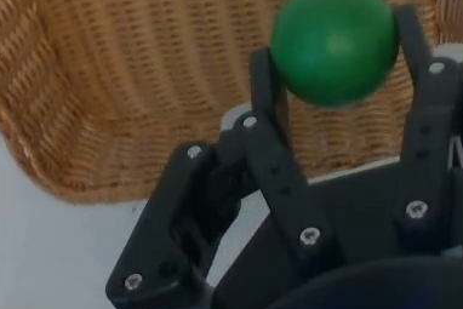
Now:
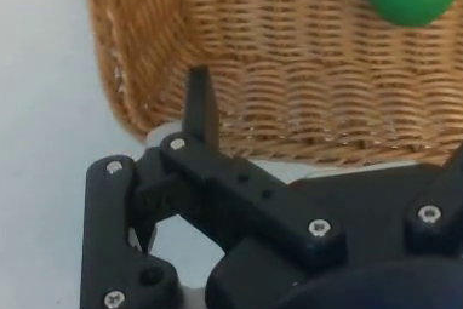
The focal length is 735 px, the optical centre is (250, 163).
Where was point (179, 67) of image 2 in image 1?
[83, 135]
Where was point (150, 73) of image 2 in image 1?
[56, 146]
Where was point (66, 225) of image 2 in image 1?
[53, 268]
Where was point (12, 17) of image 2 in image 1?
out of view
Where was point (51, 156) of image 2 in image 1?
[24, 216]
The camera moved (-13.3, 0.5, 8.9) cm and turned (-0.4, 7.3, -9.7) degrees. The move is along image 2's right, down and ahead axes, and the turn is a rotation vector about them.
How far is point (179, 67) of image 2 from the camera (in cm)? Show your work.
Same point in image 1: (83, 135)
Lens distortion: small
Corrected for the turn = (83, 135) rotated by (0.4, -7.3, 9.7) degrees = (-11, 92)
Shift in x = -11 − 179 = -190 px
Pixels from centre = -11 − 250 = -261 px
Depth = (focal length × move right − pixels from centre × move ahead) / shift = (735 × (-13.3) − (-261) × 8.9) / (-190) = (-9775.5 − (-2322.9)) / (-190) = -7452.6 / (-190) = 39.2 cm
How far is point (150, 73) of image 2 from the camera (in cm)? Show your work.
Same point in image 1: (56, 146)
Lens distortion: small
Corrected for the turn = (56, 146) rotated by (0.4, -7.3, 9.7) degrees = (-41, 98)
Shift in x = -41 − 150 = -191 px
Pixels from centre = -41 − 250 = -291 px
Depth = (focal length × move right − pixels from centre × move ahead) / shift = (735 × (-13.3) − (-291) × 8.9) / (-191) = (-9775.5 − (-2589.9)) / (-191) = -7185.6 / (-191) = 37.6 cm
